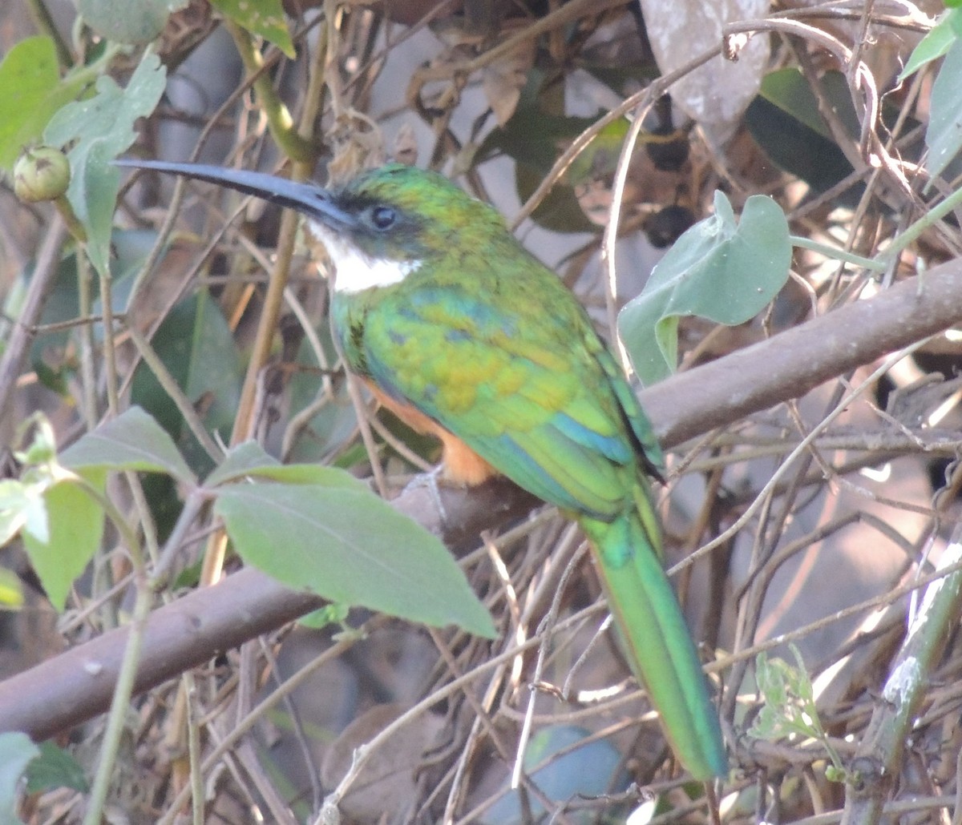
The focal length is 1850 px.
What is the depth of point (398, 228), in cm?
40.8
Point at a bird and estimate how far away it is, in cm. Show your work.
Pixel: (502, 390)
Endpoints: (348, 183), (723, 770)
Span in the image = √((723 - 348)² + (770 - 183)²) = 697 px
True span ≈ 13.8 cm
Distance = focal length × true span / span in the image = 1850 × 13.8 / 697 = 36.6 cm
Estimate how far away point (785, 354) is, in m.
0.30
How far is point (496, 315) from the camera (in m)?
0.37
